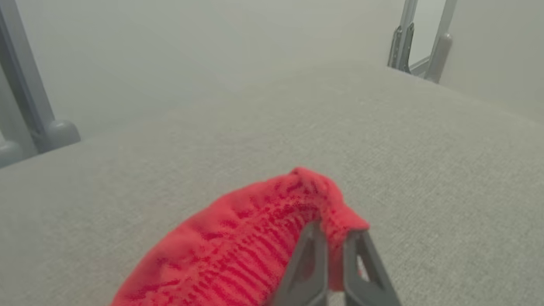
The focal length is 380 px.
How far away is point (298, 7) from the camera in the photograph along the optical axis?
85.2 centimetres

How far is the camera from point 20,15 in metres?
0.54

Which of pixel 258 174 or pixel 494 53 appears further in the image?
pixel 494 53

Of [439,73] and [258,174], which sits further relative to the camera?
[439,73]

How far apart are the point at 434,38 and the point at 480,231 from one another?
1.05 m

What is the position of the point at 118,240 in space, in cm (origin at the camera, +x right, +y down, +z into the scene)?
(-8.6, 5.1, 23.0)

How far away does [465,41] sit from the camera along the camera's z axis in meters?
1.07

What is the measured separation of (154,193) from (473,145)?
0.941ft

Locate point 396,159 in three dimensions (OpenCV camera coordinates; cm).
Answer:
(10.6, 0.4, 31.6)

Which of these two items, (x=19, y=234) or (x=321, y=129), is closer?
(x=19, y=234)

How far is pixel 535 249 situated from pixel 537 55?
95.5 centimetres

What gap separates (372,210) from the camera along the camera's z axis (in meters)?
0.26

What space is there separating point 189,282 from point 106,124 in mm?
607

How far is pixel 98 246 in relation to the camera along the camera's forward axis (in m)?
0.23

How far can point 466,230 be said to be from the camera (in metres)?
0.24

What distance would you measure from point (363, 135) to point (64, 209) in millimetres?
237

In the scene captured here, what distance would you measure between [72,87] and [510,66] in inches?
40.76

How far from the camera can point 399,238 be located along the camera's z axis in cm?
23.5

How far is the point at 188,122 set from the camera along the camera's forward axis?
1.182 feet

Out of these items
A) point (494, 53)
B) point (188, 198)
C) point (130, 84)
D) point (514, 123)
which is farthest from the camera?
point (494, 53)

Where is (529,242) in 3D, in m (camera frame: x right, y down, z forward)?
(0.182, 0.062, 0.237)

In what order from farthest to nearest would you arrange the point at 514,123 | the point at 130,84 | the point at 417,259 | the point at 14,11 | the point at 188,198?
the point at 130,84 → the point at 14,11 → the point at 514,123 → the point at 188,198 → the point at 417,259

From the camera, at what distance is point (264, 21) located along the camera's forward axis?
805mm
